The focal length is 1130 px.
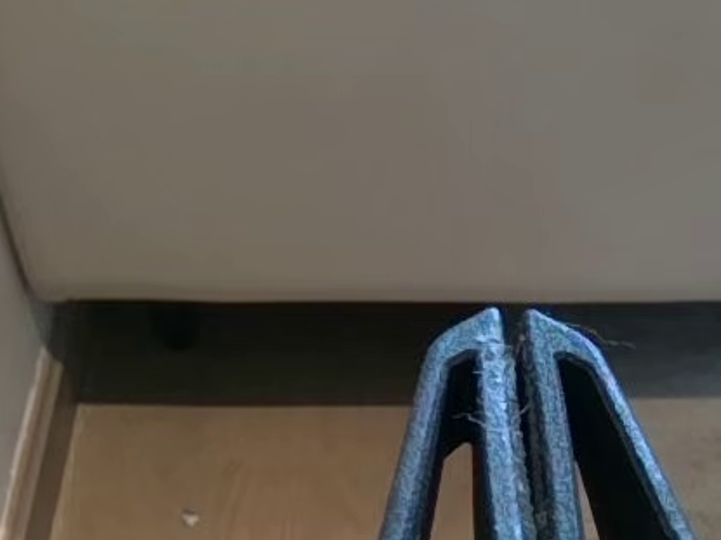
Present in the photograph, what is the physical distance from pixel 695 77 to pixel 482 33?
0.503 feet

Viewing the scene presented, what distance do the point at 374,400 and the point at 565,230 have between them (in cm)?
26.6

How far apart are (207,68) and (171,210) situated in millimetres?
124

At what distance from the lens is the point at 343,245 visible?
884mm

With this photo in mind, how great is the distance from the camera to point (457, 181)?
845 mm

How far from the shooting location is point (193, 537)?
3.039ft

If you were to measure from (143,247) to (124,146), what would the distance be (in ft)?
0.302

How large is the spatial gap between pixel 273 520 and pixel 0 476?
0.732 feet

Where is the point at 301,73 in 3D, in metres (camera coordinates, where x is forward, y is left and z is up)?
(0.784, 0.039, 0.128)

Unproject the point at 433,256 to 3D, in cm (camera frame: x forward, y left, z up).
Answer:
(89.4, -5.7, 0.9)

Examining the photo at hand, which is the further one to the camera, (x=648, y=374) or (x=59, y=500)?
(x=648, y=374)

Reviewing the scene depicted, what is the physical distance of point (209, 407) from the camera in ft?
3.391

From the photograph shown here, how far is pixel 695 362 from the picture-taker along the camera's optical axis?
107.0 cm

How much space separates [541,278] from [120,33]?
36.8 centimetres

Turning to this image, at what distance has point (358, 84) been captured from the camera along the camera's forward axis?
31.12 inches

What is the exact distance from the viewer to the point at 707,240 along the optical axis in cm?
88.8

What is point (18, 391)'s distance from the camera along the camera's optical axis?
90.1 centimetres

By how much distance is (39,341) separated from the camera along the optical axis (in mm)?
980

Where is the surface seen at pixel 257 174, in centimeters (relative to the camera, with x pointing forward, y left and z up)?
(83.7, 7.3, 6.6)
